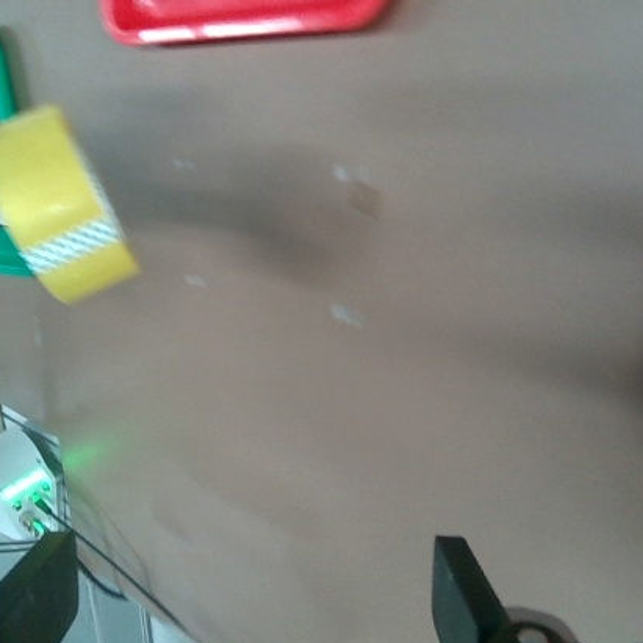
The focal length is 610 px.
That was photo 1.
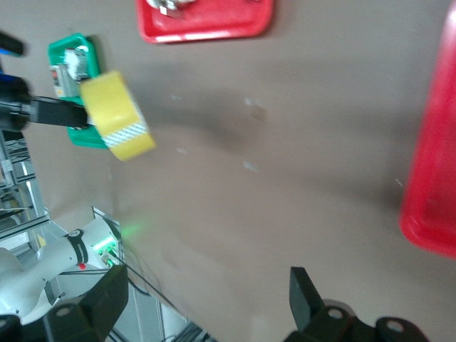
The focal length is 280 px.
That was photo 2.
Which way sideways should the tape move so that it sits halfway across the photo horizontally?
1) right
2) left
1) right
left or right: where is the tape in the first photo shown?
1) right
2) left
2) left
